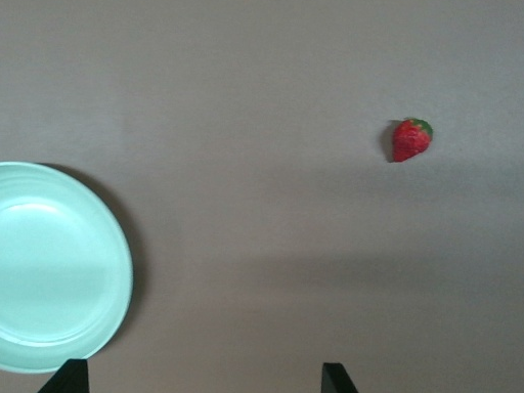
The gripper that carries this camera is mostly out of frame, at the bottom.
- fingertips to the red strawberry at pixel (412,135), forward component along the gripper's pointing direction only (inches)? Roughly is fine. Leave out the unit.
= 7
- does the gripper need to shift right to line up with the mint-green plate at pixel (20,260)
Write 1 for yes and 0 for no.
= 0
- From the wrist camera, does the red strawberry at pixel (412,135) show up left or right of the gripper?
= right
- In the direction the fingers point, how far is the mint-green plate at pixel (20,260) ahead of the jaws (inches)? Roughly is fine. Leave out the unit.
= 9
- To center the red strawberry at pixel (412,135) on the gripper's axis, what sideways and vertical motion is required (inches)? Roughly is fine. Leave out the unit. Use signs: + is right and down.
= 6, -5
